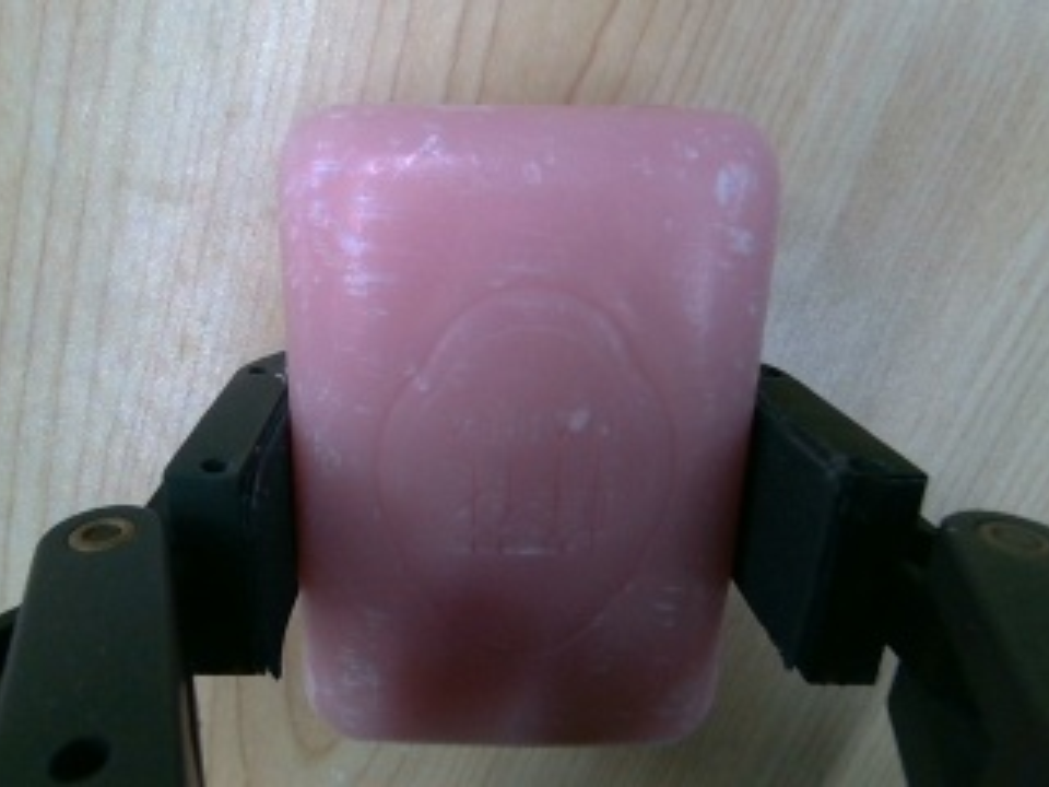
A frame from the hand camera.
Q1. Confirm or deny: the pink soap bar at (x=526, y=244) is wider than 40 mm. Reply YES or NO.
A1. YES

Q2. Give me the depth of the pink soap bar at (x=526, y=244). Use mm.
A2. 72 mm

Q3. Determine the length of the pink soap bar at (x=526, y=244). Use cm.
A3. 7.4 cm

